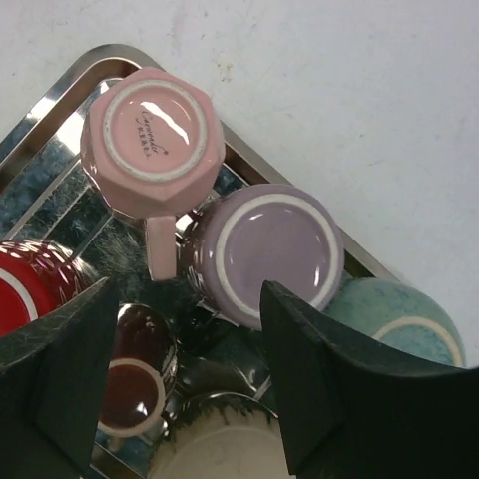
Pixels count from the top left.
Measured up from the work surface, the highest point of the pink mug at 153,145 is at 4.5 inches.
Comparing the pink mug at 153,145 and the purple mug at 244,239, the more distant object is the purple mug.
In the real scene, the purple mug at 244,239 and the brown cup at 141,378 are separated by 3.6 inches, point to point.
